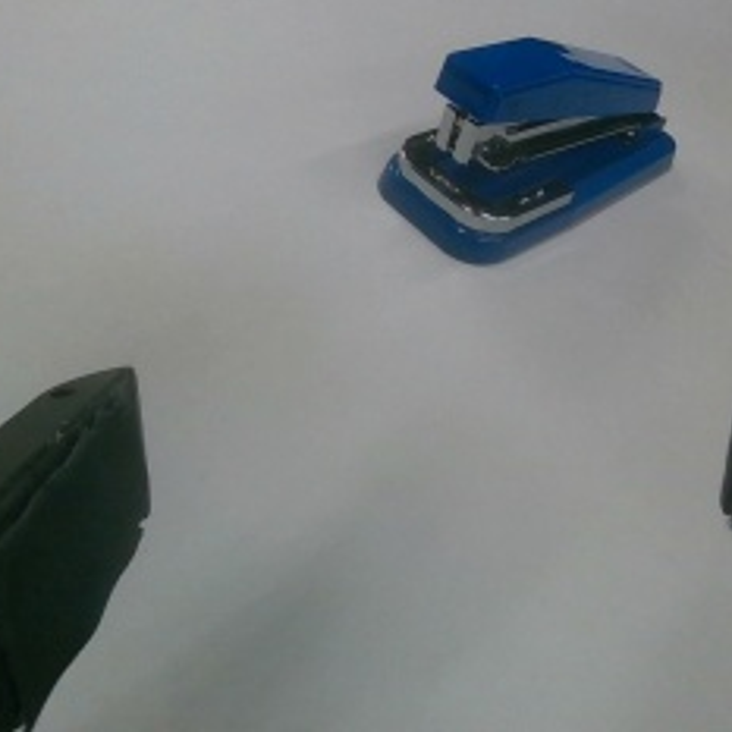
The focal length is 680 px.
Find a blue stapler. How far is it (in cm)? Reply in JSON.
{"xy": [551, 142], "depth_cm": 24.5}
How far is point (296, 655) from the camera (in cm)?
14.2
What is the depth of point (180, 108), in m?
0.27
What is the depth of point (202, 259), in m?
0.21
